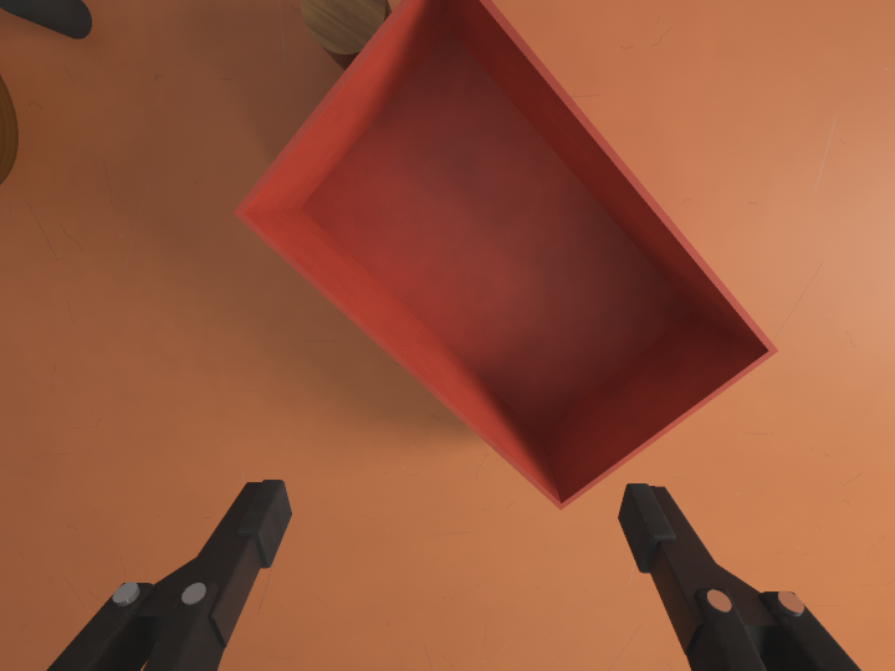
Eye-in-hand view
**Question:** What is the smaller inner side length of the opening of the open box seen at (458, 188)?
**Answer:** 10 cm

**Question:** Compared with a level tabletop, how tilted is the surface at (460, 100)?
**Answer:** 0°

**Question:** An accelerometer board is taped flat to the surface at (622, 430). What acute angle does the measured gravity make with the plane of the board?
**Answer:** 0°

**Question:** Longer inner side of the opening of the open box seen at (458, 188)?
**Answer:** 17 cm

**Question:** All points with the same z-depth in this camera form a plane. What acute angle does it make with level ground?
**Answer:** 19°

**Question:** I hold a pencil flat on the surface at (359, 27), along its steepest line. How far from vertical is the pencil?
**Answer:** 90°

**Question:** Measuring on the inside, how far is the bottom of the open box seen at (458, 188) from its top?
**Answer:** 6 cm

